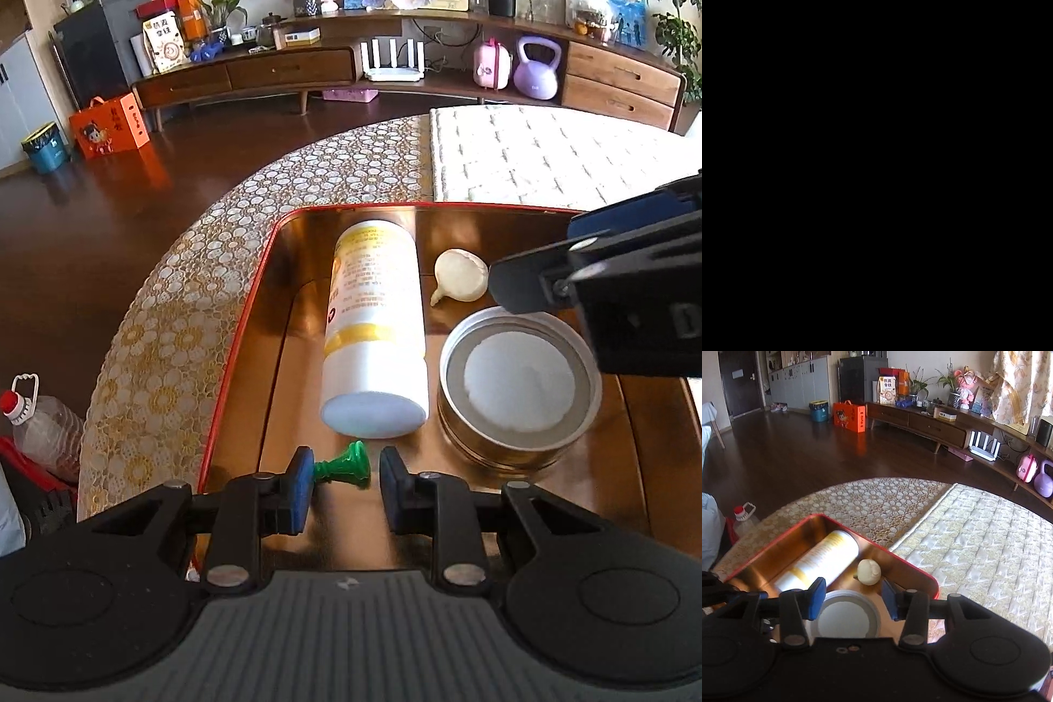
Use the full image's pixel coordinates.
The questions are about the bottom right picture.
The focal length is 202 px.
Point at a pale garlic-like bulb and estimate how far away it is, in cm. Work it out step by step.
Position in the image: (869, 571)
Endpoints: (866, 585), (871, 559)
Size in the image = √((871 - 866)² + (585 - 559)²) = 26 px
Actual size ≈ 3.2 cm
Distance from the camera = focal length × actual size / size in the image = 202 × 3.2 / 26 = 24.9 cm
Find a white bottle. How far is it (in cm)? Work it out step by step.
Position in the image: (818, 564)
Endpoints: (806, 553), (831, 583)
Size in the image = √((831 - 806)² + (583 - 553)²) = 39 px
Actual size ≈ 4.6 cm
Distance from the camera = focal length × actual size / size in the image = 202 × 4.6 / 39 = 23.8 cm
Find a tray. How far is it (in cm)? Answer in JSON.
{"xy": [912, 569], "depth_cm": 20.0}
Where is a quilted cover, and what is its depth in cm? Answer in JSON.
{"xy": [980, 545], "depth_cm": 29.1}
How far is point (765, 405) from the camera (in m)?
3.80
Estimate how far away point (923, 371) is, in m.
1.44
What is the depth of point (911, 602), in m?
0.08
